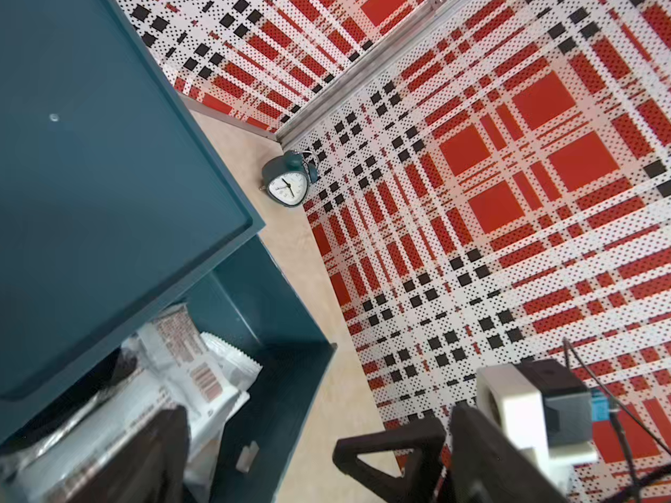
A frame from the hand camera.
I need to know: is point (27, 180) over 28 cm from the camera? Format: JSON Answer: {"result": false}
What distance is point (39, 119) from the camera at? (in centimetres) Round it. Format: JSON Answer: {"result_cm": 16}
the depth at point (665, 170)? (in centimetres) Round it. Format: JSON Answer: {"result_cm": 54}
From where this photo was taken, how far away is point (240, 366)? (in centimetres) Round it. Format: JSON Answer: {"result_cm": 27}
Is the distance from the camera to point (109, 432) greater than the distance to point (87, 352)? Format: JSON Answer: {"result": true}
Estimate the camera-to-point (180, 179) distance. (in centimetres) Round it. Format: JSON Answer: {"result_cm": 21}
